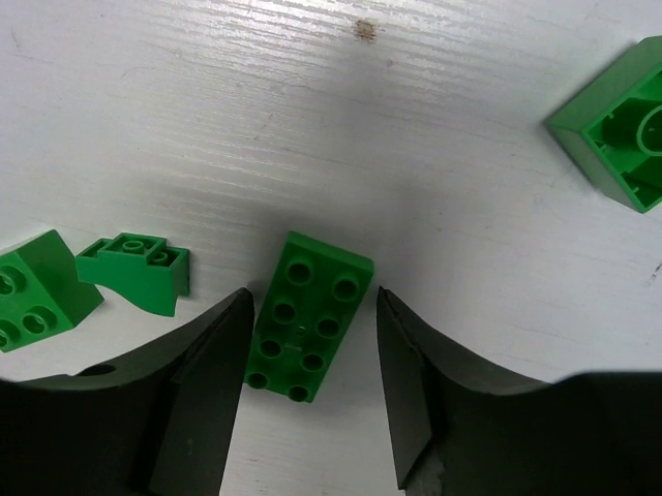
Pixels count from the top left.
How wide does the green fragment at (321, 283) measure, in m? 0.030
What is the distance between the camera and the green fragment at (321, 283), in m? 0.136
